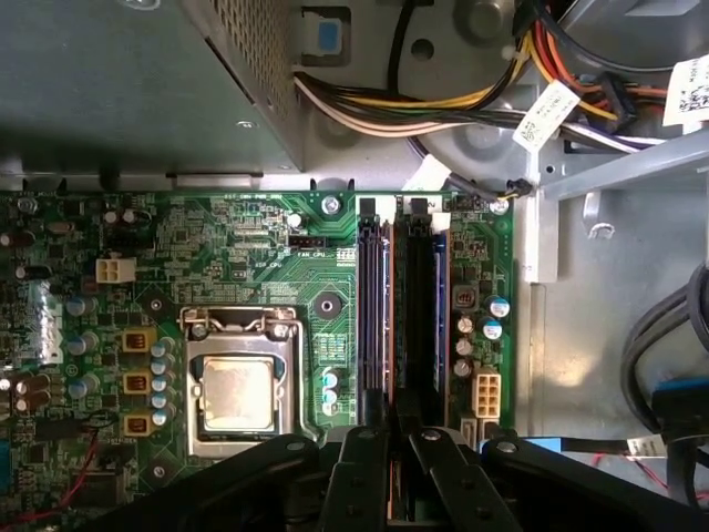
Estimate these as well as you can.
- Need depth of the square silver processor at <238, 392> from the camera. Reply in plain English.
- From the viewpoint of this photo, the square silver processor at <238, 392> is 18.8cm away.
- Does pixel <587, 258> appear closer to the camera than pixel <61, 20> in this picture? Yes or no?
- No
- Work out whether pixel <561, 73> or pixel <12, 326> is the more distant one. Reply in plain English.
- Between pixel <561, 73> and pixel <12, 326>, the object deeper in the scene is pixel <12, 326>.
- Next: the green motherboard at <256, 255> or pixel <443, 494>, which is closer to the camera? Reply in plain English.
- Between the green motherboard at <256, 255> and pixel <443, 494>, the one that comes first in depth is pixel <443, 494>.
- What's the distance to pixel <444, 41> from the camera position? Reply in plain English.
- Seen from the camera, pixel <444, 41> lies at a depth of 19.6cm.
